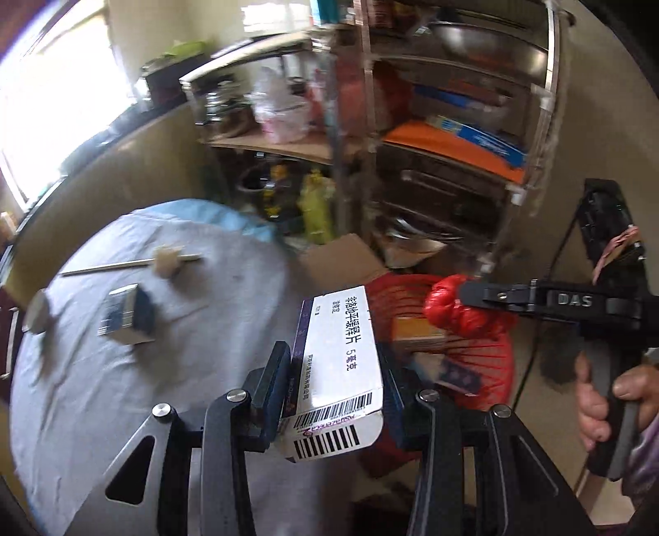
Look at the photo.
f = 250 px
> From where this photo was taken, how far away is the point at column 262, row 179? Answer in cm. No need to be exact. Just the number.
96
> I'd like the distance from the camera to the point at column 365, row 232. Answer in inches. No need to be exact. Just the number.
26
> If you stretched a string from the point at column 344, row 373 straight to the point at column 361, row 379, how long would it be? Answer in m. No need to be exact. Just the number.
0.01
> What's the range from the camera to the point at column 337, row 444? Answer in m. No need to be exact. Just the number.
0.07
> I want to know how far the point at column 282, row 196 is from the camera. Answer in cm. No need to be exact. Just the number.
81
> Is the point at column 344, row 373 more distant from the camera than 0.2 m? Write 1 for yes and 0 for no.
0
